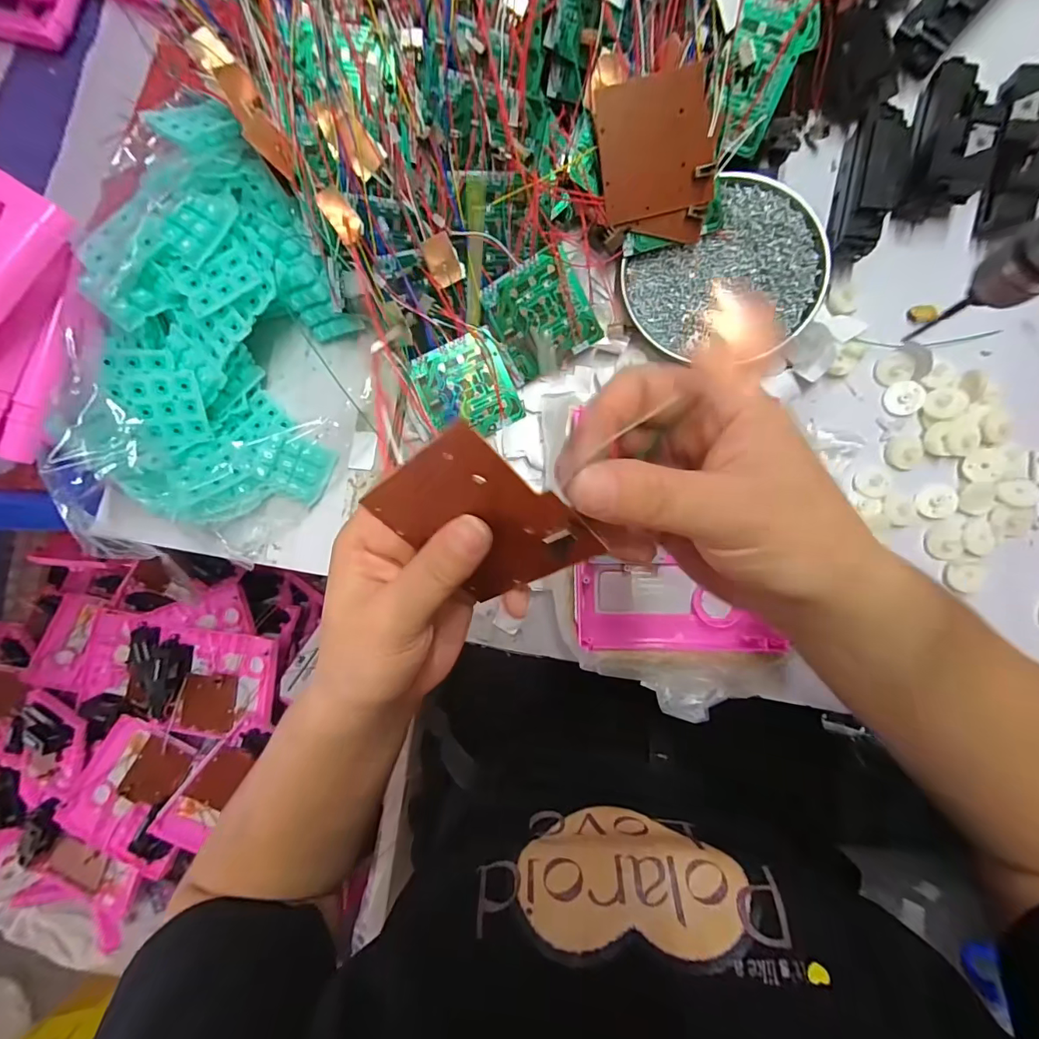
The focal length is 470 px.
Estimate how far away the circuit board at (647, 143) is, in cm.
30.3
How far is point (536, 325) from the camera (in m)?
0.337
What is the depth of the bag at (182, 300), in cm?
34.9
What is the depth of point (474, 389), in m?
0.353
